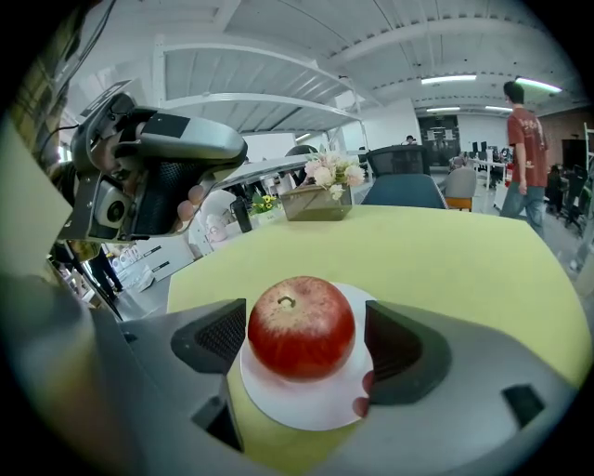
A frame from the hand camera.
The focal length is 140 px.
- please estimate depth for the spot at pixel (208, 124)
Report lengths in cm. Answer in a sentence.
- From the viewpoint of this photo, the spot at pixel (208, 124) is 7.8 cm away.
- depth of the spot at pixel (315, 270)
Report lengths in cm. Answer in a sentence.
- The spot at pixel (315, 270) sits 23.5 cm from the camera.
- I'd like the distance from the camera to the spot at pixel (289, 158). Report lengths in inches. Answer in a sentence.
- The distance from the camera to the spot at pixel (289, 158) is 33.4 in.
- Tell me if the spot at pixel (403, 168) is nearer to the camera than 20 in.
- No
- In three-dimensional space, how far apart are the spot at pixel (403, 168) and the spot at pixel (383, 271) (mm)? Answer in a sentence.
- The spot at pixel (383, 271) lies at a distance from the spot at pixel (403, 168) of about 1006 mm.
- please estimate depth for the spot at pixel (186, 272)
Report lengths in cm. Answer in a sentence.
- Seen from the camera, the spot at pixel (186, 272) lies at a depth of 33.2 cm.
